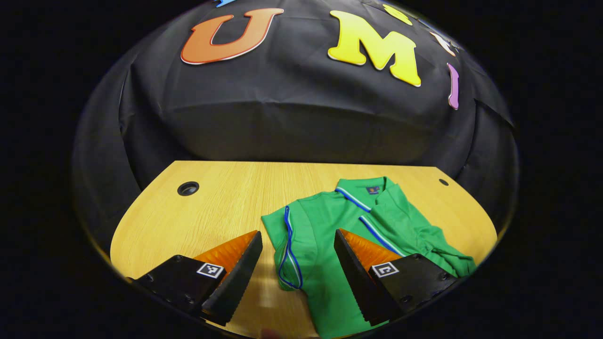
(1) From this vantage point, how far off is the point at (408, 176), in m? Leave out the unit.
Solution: 0.386
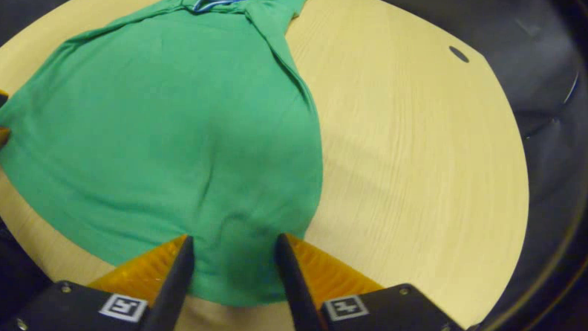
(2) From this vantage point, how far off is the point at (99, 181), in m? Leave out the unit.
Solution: 0.126
